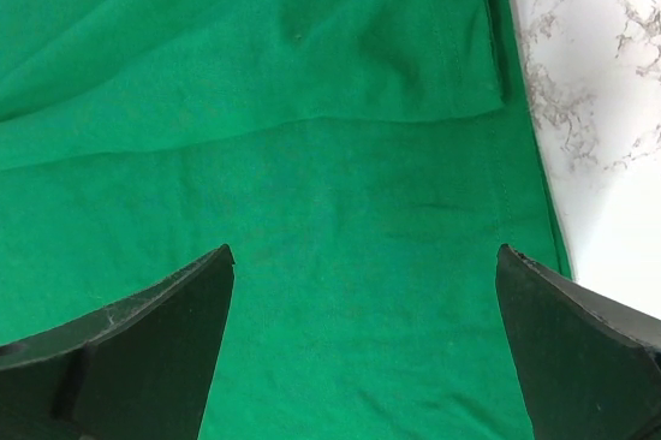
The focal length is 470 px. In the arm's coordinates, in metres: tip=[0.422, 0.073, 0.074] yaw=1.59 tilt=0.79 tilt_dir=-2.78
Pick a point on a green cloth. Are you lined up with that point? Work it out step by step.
Green cloth: at (284, 83)
Spot straight below the gripper: (407, 227)
Offset right in the image ≈ -0.052 m
Offset up in the image ≈ 0.062 m
Image right, in the arm's axes = (cos(yaw), sin(yaw)) = (cos(1.59), sin(1.59)) = (-0.019, 1.000)
Image up, in the arm's axes = (-sin(yaw), cos(yaw)) = (-1.000, -0.019)
Move = offset right * image right + offset up * image up = -0.052 * (-0.019, 1.000) + 0.062 * (-1.000, -0.019) = (-0.061, -0.053) m
Goal = tip + move = (0.422, 0.073) + (-0.061, -0.053) = (0.361, 0.020) m
Length of the move = sqrt((-0.061)^2 + (-0.053)^2) = 0.081 m
Lined up (within 0.02 m)? 0.081 >= 0.02, so no
